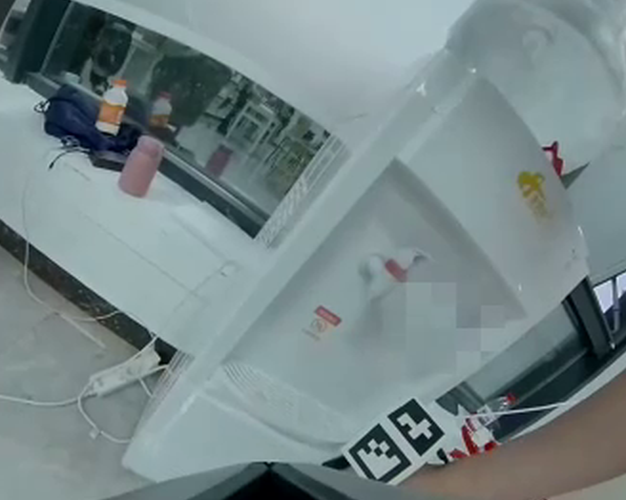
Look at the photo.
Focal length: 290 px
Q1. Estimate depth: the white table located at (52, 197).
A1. 58.3cm

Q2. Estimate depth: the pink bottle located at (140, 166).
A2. 63.2cm

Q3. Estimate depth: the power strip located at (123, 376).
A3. 58.9cm

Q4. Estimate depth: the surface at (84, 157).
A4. 64.0cm

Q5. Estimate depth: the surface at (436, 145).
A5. 23.6cm

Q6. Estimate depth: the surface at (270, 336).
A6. 33.5cm

